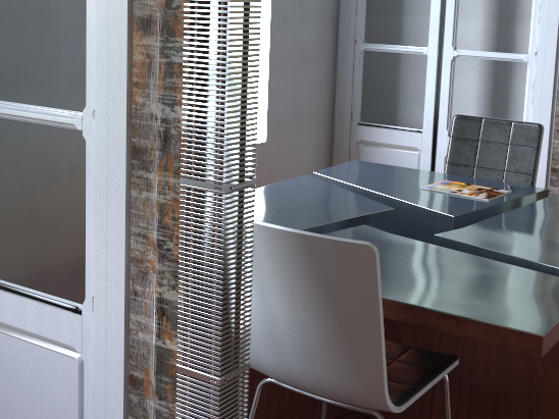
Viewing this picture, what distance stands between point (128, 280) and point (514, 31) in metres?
3.51

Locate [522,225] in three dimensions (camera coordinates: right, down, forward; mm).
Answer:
(875, 56, 3280)

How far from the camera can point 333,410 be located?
3.20 meters

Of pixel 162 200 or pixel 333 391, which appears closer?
pixel 162 200

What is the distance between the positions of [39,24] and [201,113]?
55 centimetres

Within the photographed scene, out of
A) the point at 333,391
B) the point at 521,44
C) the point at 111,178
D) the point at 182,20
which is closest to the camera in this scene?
the point at 182,20

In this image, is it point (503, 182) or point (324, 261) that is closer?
point (324, 261)

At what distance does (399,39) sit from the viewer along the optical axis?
5284mm

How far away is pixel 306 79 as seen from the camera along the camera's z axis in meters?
4.91

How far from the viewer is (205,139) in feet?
5.82

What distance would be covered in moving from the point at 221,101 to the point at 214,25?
15cm

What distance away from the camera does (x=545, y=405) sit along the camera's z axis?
2.75 m

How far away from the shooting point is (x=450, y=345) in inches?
116

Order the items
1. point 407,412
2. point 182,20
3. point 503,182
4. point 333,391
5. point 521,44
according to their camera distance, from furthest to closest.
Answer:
point 521,44 > point 503,182 > point 407,412 > point 333,391 > point 182,20

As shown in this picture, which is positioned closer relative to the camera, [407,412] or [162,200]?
[162,200]

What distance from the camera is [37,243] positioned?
85.3 inches

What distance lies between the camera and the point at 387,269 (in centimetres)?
271

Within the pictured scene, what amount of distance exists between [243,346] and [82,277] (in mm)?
450

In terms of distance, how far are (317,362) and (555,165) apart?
107 inches

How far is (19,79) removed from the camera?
6.90 ft

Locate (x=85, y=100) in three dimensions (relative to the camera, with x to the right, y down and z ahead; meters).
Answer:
(-0.43, -0.24, 2.00)

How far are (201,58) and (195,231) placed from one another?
13.7 inches

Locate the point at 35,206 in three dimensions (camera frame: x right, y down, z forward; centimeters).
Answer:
(-58, -1, 215)
